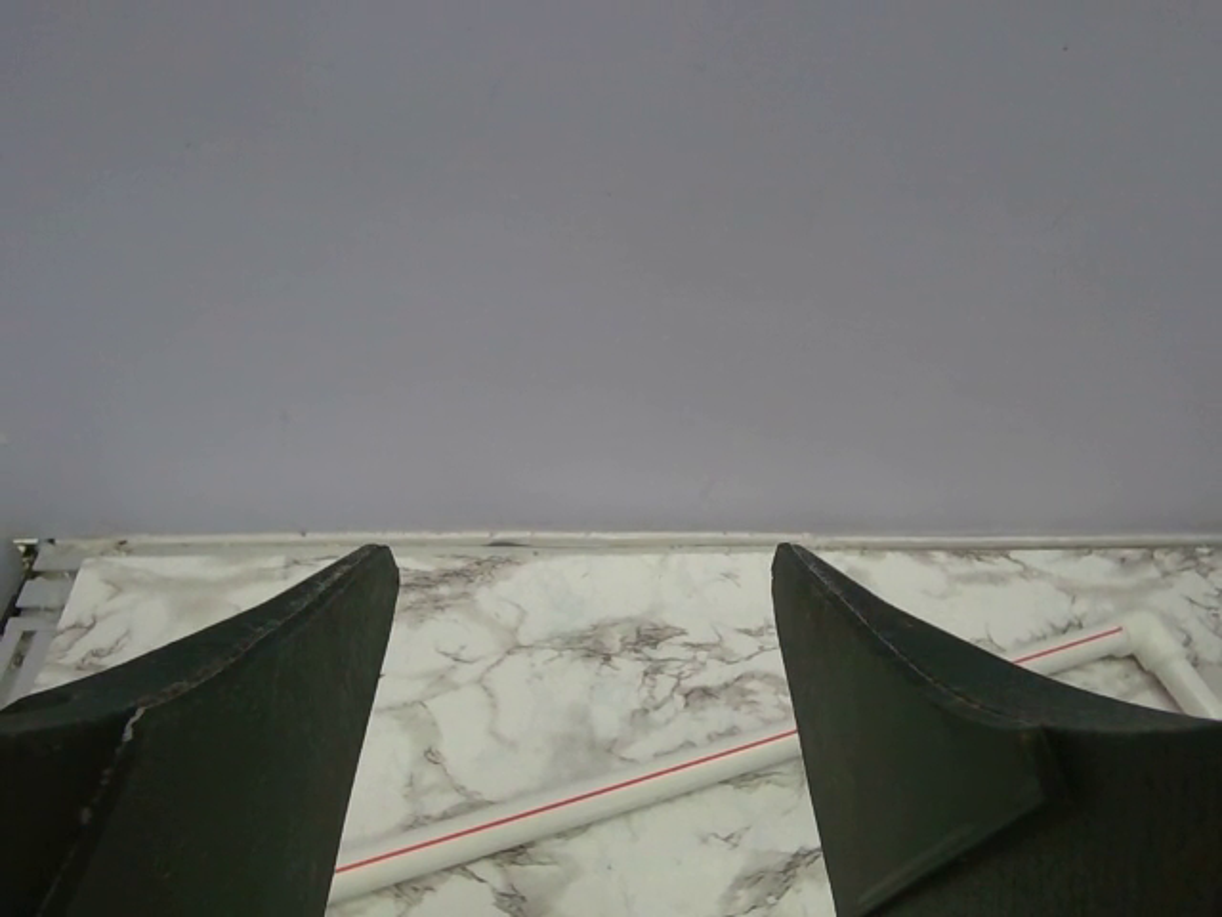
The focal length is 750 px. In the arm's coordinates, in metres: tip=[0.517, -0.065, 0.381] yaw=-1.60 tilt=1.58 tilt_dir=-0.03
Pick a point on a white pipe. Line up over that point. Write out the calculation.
White pipe: at (443, 845)
Going straight down, the gripper lands at: (490, 914)
Error right in the image ≈ -0.031 m
Error up in the image ≈ 0.033 m
Image right, in the arm's axes = (cos(yaw), sin(yaw)) = (cos(-1.60), sin(-1.60)) = (-0.029, -1.000)
Image up, in the arm's axes = (-sin(yaw), cos(yaw)) = (1.000, -0.029)
Move = error right × image right + error up × image up = -0.031 × (-0.029, -1.000) + 0.033 × (1.000, -0.029) = (0.034, 0.030) m
Target = tip + move = (0.517, -0.065) + (0.034, 0.030) = (0.551, -0.035) m
Distance to move = √(0.034² + 0.030²) = 0.045 m
Lined up before the move (within 0.02 m)? 0.045 ≥ 0.02, so no
